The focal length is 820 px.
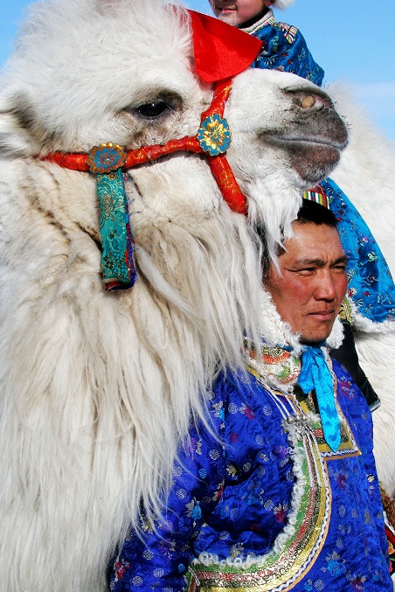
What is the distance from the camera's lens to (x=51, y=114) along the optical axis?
1.64 m

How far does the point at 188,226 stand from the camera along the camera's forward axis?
1.62 meters

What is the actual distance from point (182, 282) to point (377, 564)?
0.69 metres

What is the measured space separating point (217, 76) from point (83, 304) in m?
0.54

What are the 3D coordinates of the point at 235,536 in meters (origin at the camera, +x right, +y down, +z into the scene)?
(0.07, 0.45, 1.51)

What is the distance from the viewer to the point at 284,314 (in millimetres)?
1702

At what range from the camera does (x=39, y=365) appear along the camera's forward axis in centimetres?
156

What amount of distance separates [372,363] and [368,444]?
2.11 feet

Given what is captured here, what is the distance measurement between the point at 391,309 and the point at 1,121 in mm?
1212

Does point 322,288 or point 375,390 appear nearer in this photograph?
point 322,288

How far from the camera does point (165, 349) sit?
1.59 metres

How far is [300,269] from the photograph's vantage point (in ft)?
5.56

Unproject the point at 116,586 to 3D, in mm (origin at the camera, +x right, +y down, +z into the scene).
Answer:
(-147, 528, 1477)

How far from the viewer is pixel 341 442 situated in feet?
5.37

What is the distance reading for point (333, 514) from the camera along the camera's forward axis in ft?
5.07

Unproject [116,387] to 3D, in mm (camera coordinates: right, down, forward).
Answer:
(-154, 175, 1554)

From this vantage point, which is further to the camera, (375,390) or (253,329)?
(375,390)

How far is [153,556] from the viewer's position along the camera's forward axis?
144 centimetres

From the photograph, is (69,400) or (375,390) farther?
(375,390)

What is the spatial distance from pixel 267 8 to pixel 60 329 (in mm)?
1643

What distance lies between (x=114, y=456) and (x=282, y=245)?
54 cm
